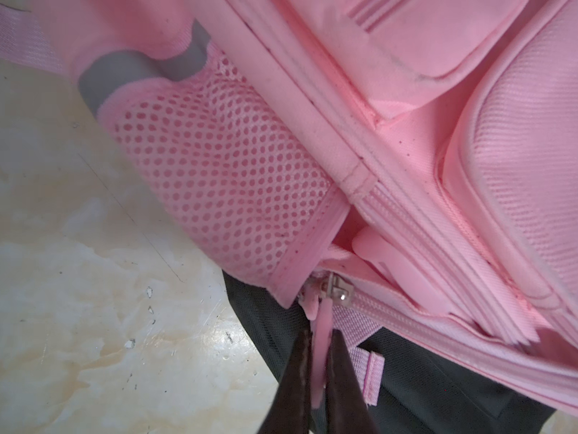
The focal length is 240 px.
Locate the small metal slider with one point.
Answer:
[337, 290]

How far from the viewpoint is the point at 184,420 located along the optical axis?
0.566 feet

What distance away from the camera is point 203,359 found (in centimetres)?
17.2

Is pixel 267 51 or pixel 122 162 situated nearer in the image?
pixel 267 51

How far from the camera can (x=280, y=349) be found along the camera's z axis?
12.5 centimetres

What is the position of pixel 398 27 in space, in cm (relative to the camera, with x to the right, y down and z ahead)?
(3.5, -5.6, 7.1)

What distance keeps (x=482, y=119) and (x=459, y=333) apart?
0.075m

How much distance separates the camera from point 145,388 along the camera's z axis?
0.167 meters

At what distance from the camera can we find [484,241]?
3.32 inches

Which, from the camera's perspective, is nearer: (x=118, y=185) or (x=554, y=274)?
(x=554, y=274)

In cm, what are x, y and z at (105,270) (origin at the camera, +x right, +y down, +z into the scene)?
(-10.9, 3.0, 15.9)

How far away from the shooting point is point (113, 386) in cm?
16.5

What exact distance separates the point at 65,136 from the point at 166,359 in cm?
13.9

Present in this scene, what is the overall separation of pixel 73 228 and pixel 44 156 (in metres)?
0.040

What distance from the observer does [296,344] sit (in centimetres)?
8.5

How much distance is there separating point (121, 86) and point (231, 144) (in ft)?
0.109

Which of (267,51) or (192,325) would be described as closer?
(267,51)

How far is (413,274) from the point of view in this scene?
86 millimetres

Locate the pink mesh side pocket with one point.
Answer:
(219, 180)
